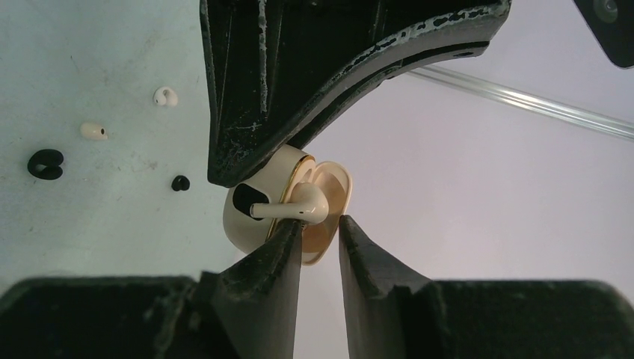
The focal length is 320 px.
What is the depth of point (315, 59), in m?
0.115
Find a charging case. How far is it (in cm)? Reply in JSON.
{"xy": [291, 168], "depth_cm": 13.2}
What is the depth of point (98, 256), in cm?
35.3
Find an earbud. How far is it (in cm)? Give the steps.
Position in the image: (166, 97)
Edges: (153, 96), (177, 96)
Apparent size = 177 - 153 = 24 px
Physical size: about 2.6 cm
Distance from the camera = focal length * physical size / apparent size = 320 * 2.6 / 24 = 34.7 cm
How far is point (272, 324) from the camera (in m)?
0.076
